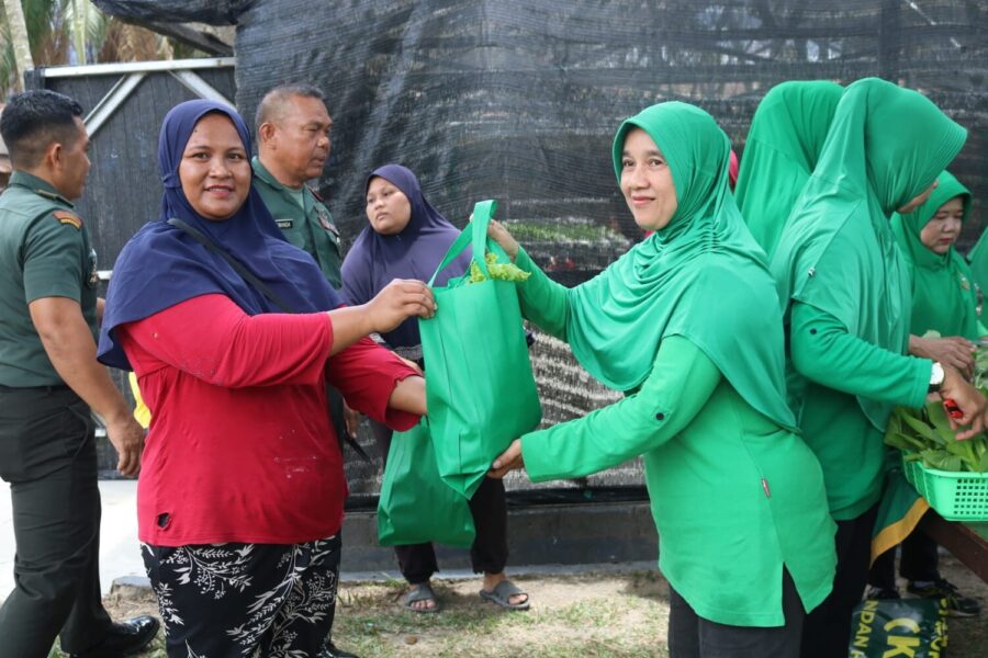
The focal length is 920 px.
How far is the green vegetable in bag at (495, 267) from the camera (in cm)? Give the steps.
Endpoints: (468, 273), (529, 273)
Real size: about 13.9 cm
Apparent size = 529 - 468 = 61 px
Depth = focal length * real size / apparent size = 920 * 13.9 / 61 = 209.6 cm
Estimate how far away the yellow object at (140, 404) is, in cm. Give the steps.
Endpoints: (128, 375), (148, 428)
Real size: about 17.2 cm
Apparent size = sqrt((148 - 128)^2 + (428 - 375)^2) = 57 px
Depth = focal length * real size / apparent size = 920 * 17.2 / 57 = 277.6 cm
